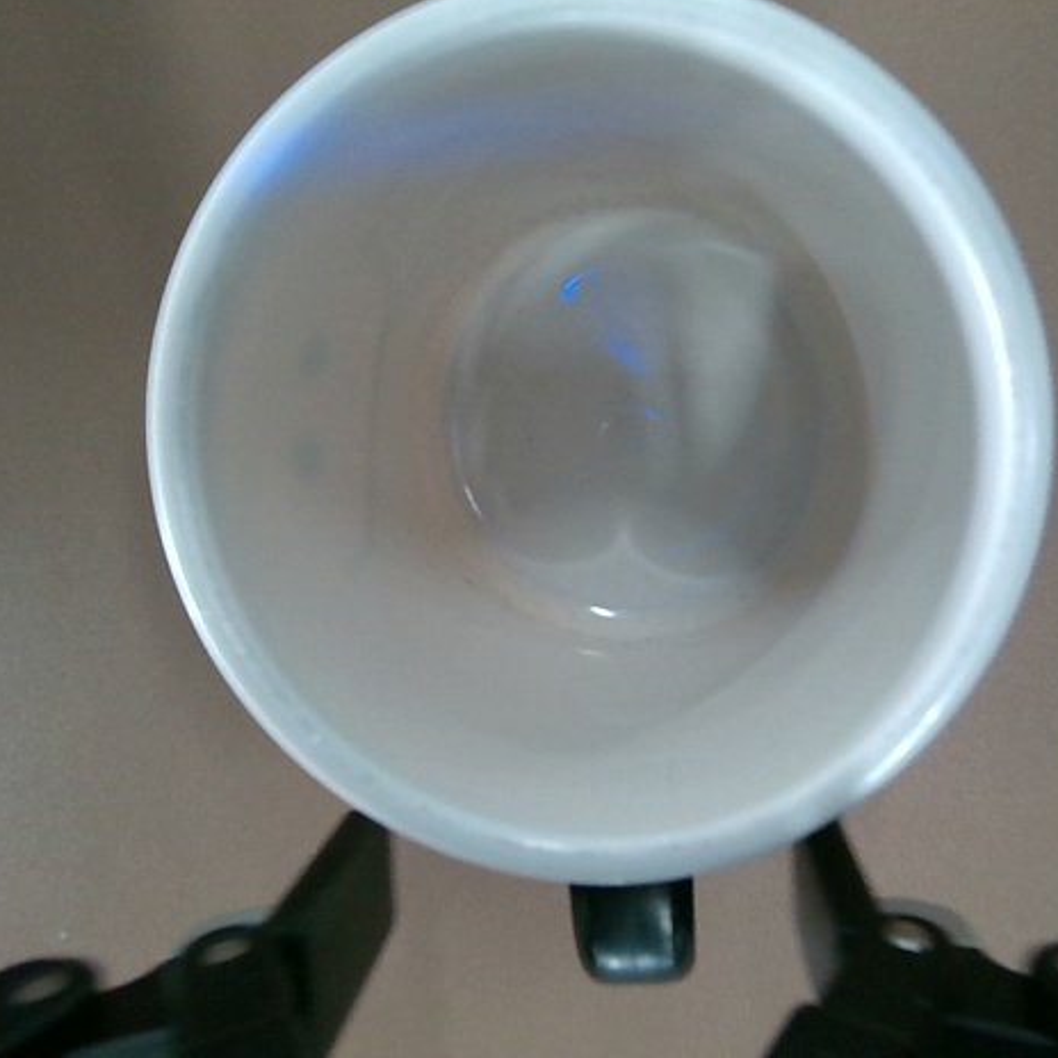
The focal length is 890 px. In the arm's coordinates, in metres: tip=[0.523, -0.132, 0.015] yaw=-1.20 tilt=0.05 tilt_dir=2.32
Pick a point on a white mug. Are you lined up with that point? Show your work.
White mug: at (600, 420)
Going straight down, the gripper lands at: (602, 785)
Error right in the image ≈ 0.001 m
Error up in the image ≈ 0.076 m
Image right, in the arm's axes = (cos(yaw), sin(yaw)) = (cos(-1.20), sin(-1.20)) = (0.362, -0.932)
Image up, in the arm's axes = (-sin(yaw), cos(yaw)) = (0.932, 0.362)
Move = error right × image right + error up × image up = 0.001 × (0.362, -0.932) + 0.076 × (0.932, 0.362) = (0.071, 0.027) m
Target = tip + move = (0.523, -0.132) + (0.071, 0.027) = (0.594, -0.105) m
Length of the move = √(0.071² + 0.027²) = 0.076 m
Lined up (within 0.02 m)? 0.076 ≥ 0.02, so no
